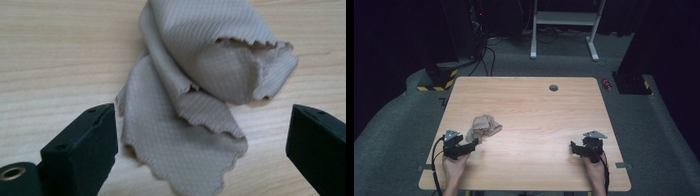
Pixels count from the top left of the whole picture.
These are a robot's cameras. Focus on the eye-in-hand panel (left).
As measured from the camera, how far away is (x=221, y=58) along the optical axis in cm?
12.7

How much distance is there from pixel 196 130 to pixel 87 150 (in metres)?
0.078

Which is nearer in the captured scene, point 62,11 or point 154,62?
point 154,62

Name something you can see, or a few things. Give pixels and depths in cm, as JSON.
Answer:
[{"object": "crumpled beige cloth", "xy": [205, 99], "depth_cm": 14.1}]

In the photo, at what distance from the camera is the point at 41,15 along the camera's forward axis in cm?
18.2

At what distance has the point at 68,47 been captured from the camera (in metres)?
0.168

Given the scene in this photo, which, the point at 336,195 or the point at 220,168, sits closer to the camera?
the point at 336,195

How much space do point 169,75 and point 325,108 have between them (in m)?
0.130

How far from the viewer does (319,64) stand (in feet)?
0.679

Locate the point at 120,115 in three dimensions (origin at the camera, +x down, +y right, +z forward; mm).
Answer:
(11, -32, 143)

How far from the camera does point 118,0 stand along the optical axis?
21.0 cm

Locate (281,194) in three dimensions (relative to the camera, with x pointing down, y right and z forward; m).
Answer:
(0.056, 0.063, 0.130)

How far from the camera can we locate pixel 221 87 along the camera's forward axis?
136 mm

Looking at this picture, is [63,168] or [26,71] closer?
[63,168]

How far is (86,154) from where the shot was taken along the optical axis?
2.82 inches

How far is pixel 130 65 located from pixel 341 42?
0.711 feet

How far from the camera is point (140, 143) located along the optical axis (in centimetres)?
12.9

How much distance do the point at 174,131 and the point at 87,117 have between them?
6.6 cm
